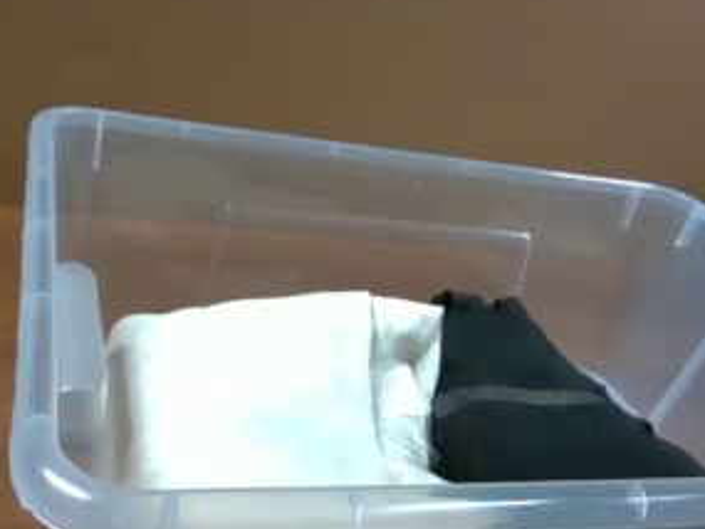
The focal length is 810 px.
Of the spot at x=164, y=307 and the spot at x=206, y=507, the one nearer the lens is the spot at x=206, y=507.
Of the spot at x=545, y=243 and the spot at x=162, y=436, the camera is farther from the spot at x=545, y=243.
In the depth comparison of the spot at x=63, y=414 and the spot at x=557, y=436, the closer one is the spot at x=63, y=414.
Measured from the camera, the spot at x=421, y=381 is 371 mm away.
